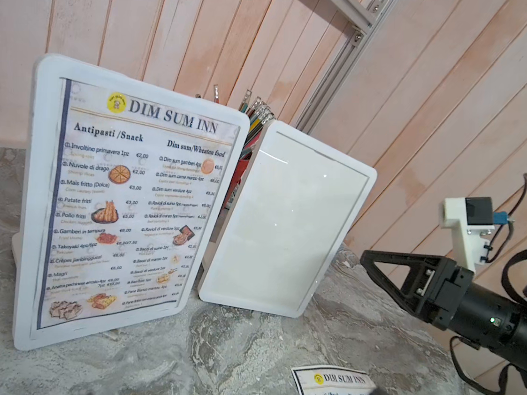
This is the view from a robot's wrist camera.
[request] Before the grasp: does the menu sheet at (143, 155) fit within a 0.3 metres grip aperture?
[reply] Yes.
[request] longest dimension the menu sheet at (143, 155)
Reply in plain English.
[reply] 0.188 metres end to end.
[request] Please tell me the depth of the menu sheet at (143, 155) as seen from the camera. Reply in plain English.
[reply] Approximately 0.238 metres.
